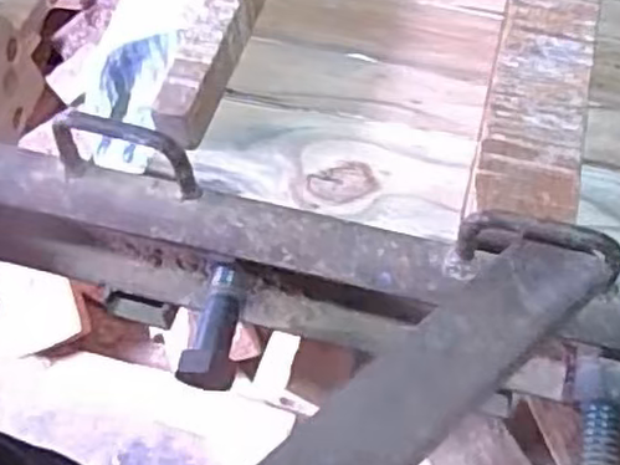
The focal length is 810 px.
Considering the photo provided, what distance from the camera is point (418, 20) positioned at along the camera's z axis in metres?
0.792

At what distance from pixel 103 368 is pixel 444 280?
91.9 cm

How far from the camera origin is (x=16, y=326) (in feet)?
4.624

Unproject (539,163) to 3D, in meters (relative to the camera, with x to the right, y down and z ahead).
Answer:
(0.184, -0.055, 0.632)

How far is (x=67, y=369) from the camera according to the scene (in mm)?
1388

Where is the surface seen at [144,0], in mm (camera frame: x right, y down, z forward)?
(-345, -487, 1670)

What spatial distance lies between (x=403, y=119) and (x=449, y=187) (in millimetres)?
84

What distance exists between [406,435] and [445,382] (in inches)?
1.60

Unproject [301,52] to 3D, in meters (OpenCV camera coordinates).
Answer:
(-0.008, -0.179, 0.788)

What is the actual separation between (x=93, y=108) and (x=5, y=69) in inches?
24.04

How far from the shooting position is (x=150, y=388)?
137.3 cm

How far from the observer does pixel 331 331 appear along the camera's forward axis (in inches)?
28.18

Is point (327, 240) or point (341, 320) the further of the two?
point (341, 320)

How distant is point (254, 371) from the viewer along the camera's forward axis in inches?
52.82

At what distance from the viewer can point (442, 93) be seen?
745 millimetres

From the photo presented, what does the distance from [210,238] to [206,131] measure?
5.87 inches

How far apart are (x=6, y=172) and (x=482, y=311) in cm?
40.1

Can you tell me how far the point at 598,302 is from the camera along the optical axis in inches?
22.75

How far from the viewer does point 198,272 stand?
738 millimetres
